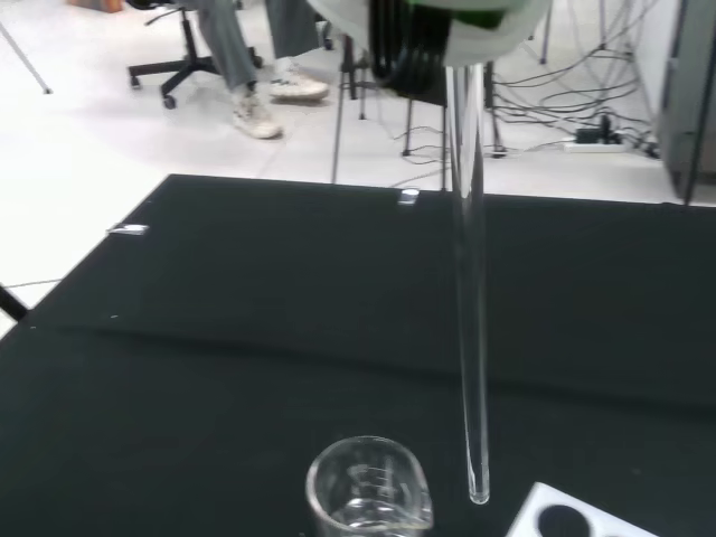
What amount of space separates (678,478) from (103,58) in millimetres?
3780

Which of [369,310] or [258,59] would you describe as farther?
[258,59]

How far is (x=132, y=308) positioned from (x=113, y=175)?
2021 millimetres

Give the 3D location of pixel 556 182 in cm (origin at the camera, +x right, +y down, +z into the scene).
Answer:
(67.2, -29.9, 236.2)

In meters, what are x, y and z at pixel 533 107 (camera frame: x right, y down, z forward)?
(0.714, -0.674, 2.858)

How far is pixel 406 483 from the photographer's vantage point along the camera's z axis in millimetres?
421

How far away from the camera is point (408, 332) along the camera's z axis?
0.648 m

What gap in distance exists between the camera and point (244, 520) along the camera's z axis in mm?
491

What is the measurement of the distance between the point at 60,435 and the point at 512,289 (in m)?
0.436

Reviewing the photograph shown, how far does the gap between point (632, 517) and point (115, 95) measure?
3213 mm

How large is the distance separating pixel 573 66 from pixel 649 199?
1.209 m

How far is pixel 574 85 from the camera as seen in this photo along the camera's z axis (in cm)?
302.3

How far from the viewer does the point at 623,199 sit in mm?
2235

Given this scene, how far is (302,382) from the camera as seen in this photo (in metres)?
0.602

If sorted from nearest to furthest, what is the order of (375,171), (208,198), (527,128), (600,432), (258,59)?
1. (600,432)
2. (208,198)
3. (375,171)
4. (527,128)
5. (258,59)

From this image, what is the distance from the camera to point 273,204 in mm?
866

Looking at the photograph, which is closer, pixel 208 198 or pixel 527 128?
pixel 208 198

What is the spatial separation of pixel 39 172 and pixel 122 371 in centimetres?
227.1

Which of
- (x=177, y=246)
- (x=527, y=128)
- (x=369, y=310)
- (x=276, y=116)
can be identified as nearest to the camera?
(x=369, y=310)

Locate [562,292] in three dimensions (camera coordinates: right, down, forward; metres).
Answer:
(0.200, 0.023, 0.684)

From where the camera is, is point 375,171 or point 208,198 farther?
point 375,171

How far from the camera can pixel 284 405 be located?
581mm

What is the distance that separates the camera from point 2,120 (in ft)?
10.043
